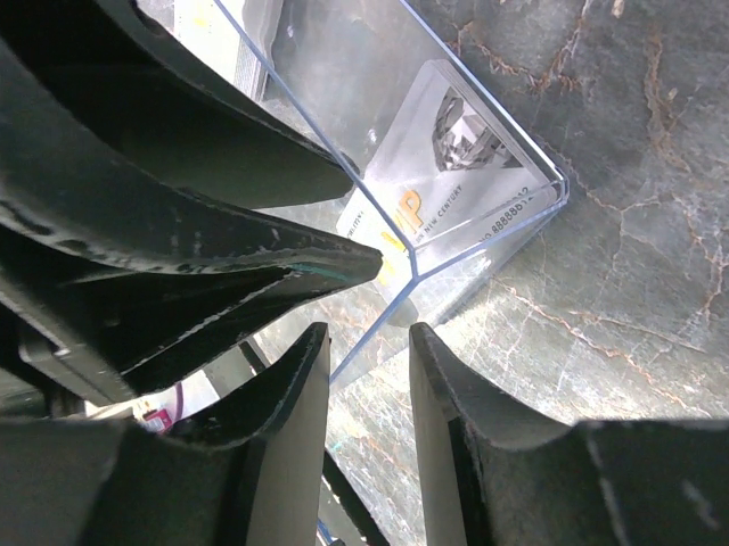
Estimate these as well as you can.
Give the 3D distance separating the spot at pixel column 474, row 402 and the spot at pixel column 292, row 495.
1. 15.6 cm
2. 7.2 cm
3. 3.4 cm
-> 3
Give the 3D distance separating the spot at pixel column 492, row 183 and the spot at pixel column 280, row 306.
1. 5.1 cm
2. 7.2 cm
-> 2
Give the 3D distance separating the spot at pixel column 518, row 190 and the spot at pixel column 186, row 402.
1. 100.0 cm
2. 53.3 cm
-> 2
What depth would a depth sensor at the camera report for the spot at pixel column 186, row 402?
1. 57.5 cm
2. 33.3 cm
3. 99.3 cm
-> 1
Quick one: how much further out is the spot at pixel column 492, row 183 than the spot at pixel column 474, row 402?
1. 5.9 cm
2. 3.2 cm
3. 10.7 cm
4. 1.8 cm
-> 1
